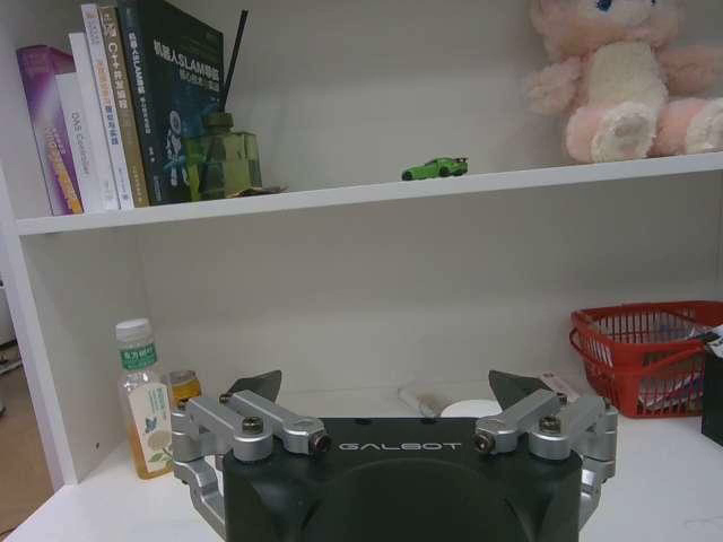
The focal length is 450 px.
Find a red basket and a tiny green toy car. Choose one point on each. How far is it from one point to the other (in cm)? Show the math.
Red basket: pixel (638, 350), depth ≈ 56.8 cm
Tiny green toy car: pixel (441, 166), depth ≈ 51.8 cm
Gap across the image ≈ 34.5 cm
Depth gap = 56.8 - 51.8 = 5.0 cm
Straight-line distance = √(gap across the image² + depth gap²) = √(34.5² + 5.0²) = 34.9 cm
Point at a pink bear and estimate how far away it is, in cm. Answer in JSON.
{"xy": [613, 79], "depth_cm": 54.9}
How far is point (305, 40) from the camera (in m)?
0.684
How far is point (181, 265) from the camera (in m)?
0.764
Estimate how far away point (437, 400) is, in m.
0.697
